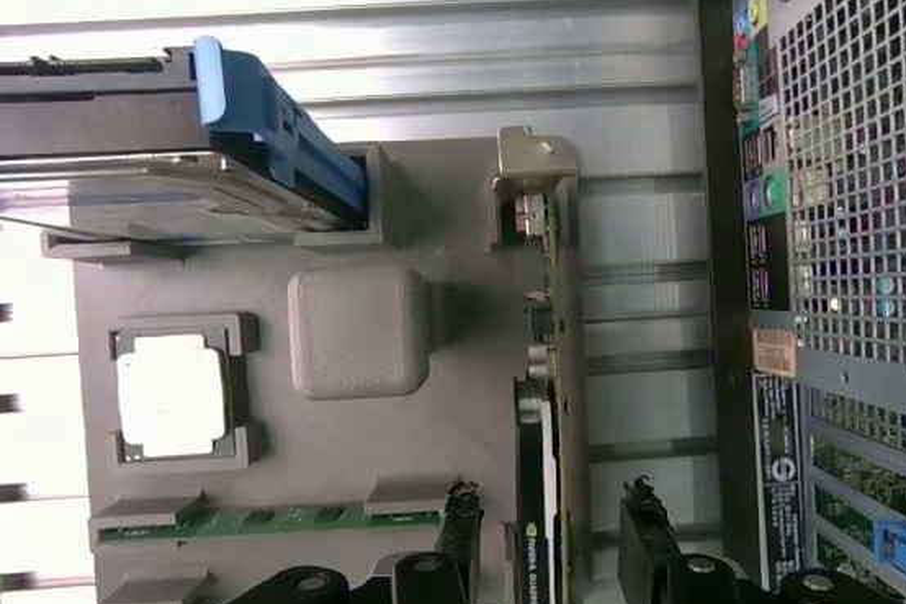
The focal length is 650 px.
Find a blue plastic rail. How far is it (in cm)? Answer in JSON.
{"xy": [269, 125], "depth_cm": 13.4}
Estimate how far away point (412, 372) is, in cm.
14.2
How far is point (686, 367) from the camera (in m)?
0.290
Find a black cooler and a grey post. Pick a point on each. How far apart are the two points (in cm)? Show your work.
Black cooler: at (533, 558), depth ≈ 21.0 cm
Grey post: at (360, 328), depth ≈ 13.9 cm
Difference across the image ≈ 8.6 cm
Depth difference = 21.0 - 13.9 = 7.1 cm
Distance = √(difference across the image² + depth difference²) = √(8.6² + 7.1²) = 11.2 cm
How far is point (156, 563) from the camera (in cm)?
27.6
